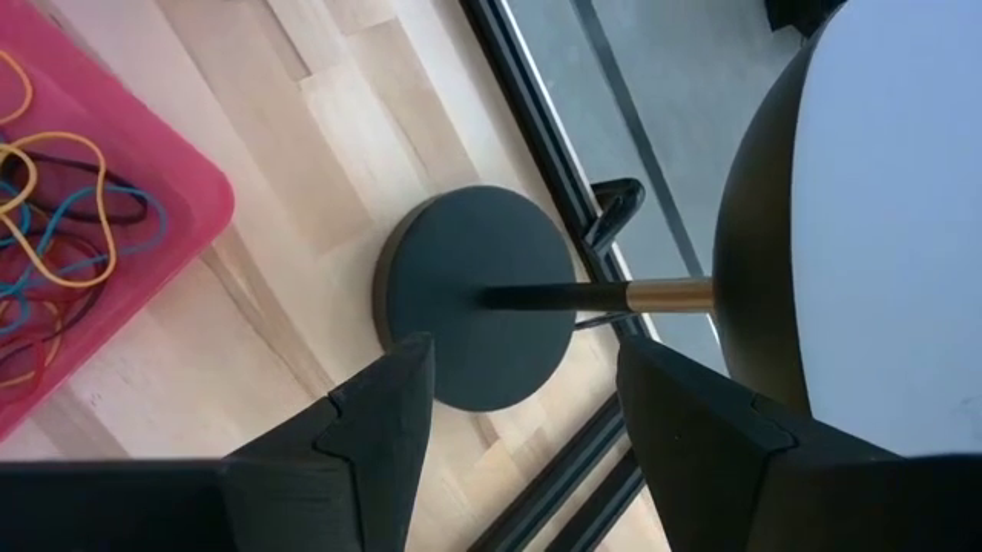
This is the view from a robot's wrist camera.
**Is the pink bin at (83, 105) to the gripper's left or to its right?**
left

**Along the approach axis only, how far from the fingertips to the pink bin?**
16cm

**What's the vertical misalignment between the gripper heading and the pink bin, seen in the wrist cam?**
5cm up

